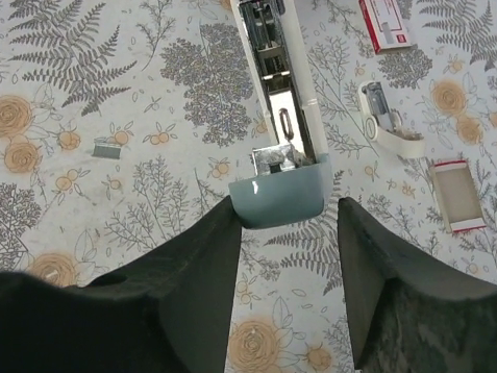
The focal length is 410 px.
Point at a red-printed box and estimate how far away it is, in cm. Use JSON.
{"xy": [388, 31], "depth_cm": 43.3}
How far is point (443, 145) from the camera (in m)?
0.419
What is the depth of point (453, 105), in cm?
43.5
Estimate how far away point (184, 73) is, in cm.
39.4
